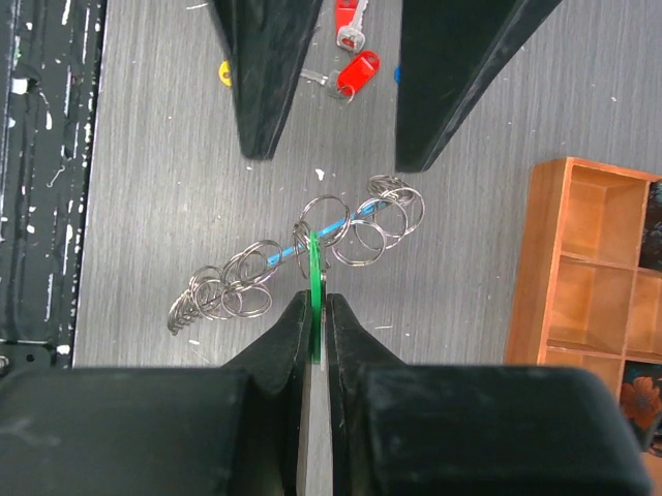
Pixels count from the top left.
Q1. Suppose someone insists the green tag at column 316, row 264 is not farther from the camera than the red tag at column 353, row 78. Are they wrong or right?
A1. right

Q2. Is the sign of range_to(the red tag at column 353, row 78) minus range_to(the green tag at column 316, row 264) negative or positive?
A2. positive

